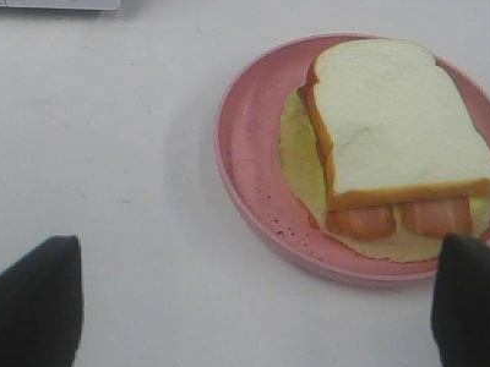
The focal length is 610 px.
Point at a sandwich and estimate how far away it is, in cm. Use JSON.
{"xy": [387, 162], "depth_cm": 37.9}
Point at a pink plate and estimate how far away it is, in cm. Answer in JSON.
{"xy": [251, 107], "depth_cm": 45.5}
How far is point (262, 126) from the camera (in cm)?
44.8
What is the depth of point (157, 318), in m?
0.363
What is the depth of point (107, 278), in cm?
37.8
